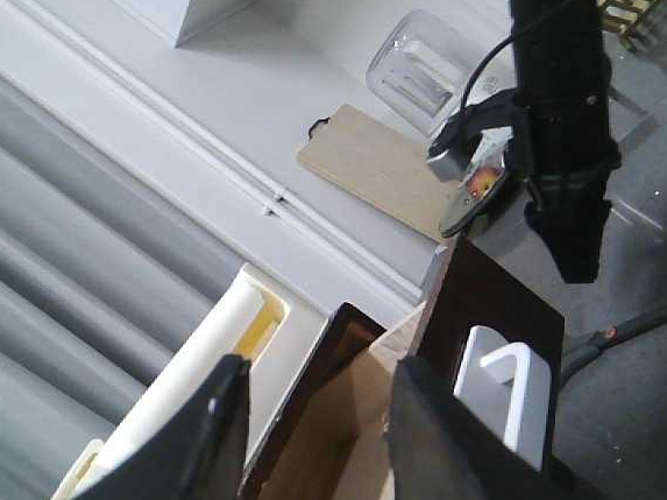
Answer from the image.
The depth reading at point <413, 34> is 126.6 cm.
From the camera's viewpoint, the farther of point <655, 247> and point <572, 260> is point <655, 247>.
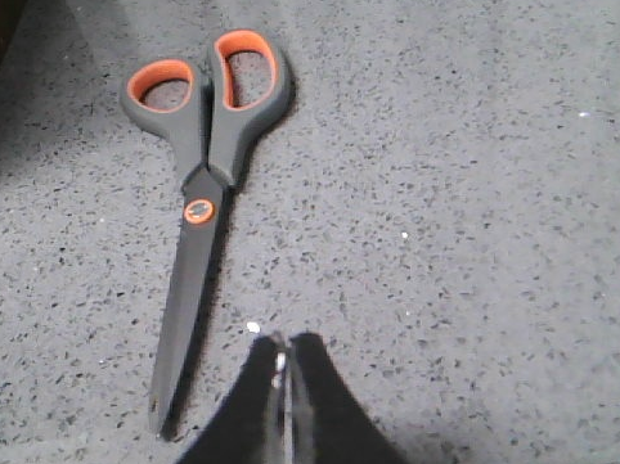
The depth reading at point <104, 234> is 24.3 cm.
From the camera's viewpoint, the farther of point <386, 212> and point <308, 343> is point <386, 212>.
